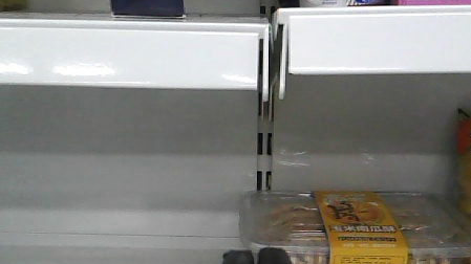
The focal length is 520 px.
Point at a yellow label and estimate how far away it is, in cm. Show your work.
Position in the image: (367, 242)
Opposite edges: (330, 256), (408, 249)
Span in pixels = sqrt((408 - 330)^2 + (256 - 249)^2) = 78 px
Physical span ≈ 7.1 cm
Distance = focal length * physical span / span in pixels = 520 * 7.1 / 78 = 47.3 cm
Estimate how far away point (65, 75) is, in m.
0.254
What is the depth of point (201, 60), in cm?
25.2
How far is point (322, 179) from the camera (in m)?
0.633
